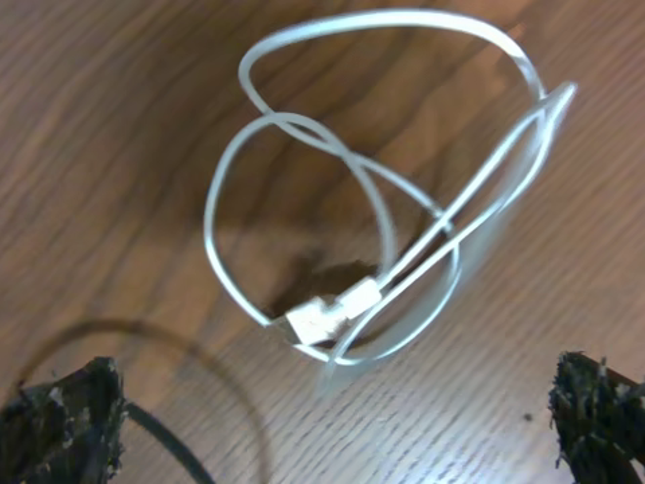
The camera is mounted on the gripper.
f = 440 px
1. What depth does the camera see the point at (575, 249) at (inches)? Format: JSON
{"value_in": 6.9}
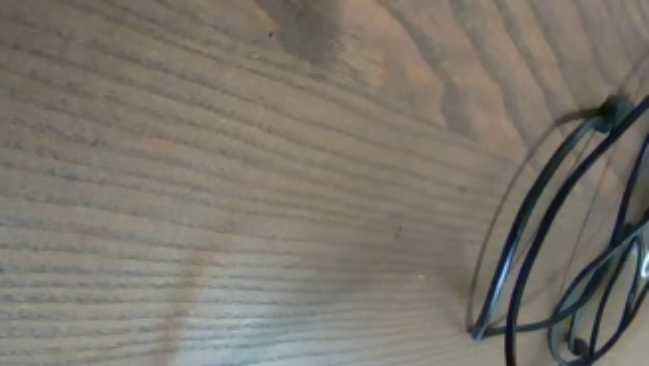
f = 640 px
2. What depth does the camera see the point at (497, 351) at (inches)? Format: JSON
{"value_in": 15.3}
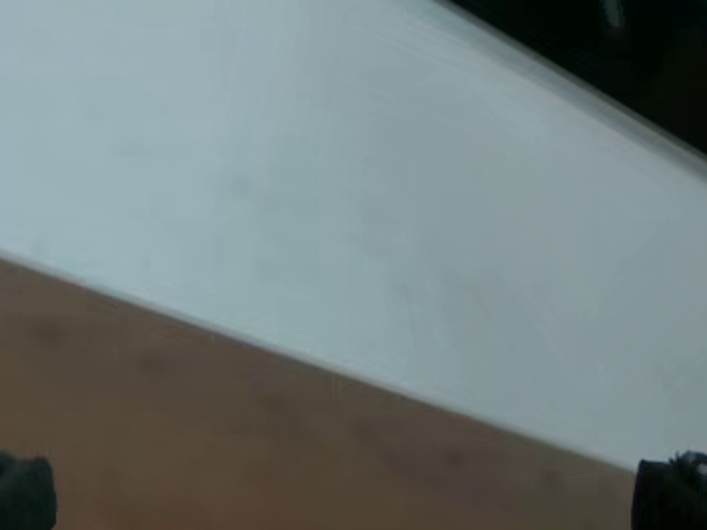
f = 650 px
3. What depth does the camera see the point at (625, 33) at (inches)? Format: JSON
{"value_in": 26.6}
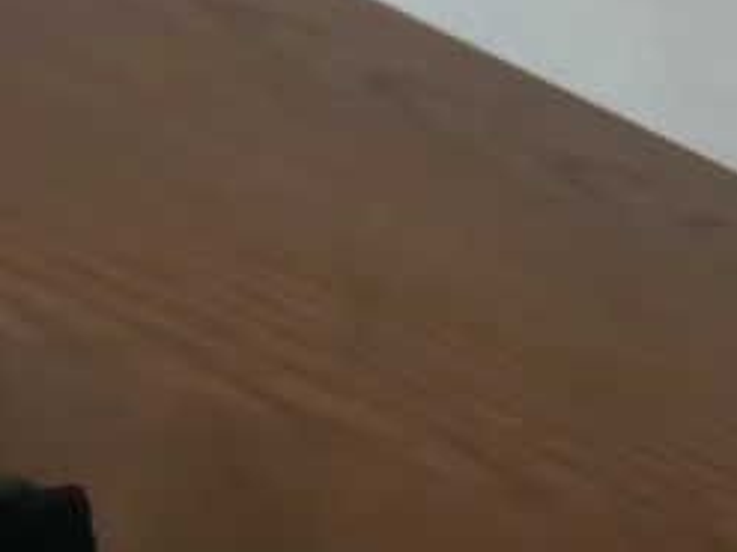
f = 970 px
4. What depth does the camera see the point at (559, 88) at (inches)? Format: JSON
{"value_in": 24.5}
